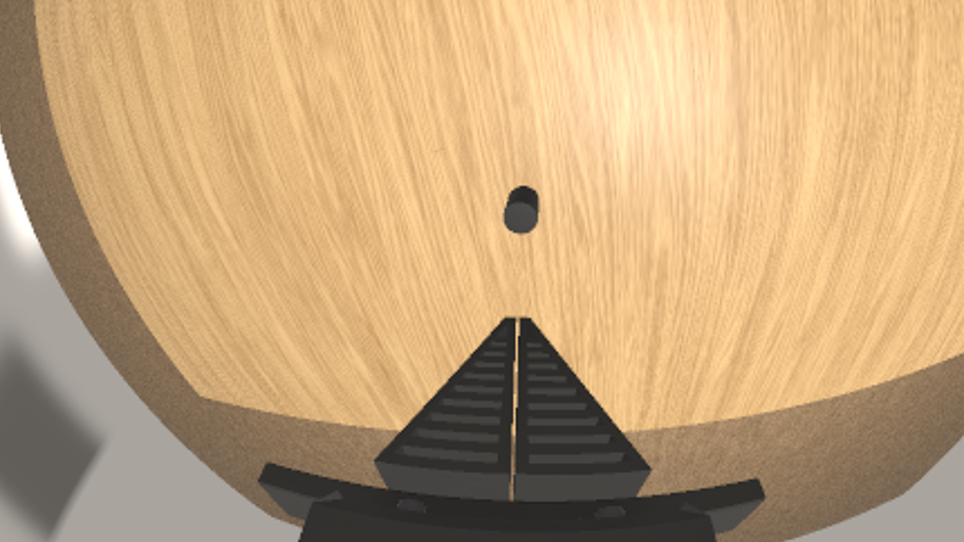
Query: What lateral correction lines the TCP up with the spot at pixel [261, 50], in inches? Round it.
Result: Just about 6 inches to the left.
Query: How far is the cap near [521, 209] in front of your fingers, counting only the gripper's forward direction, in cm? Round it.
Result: Something like 9 centimetres.
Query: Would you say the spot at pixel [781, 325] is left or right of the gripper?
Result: The spot at pixel [781, 325]? right.
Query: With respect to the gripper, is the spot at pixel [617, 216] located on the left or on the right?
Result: right
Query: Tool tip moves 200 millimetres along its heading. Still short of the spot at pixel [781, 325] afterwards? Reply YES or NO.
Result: NO
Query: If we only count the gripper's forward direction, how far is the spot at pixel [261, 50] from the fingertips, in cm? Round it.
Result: Looks like 12 centimetres.
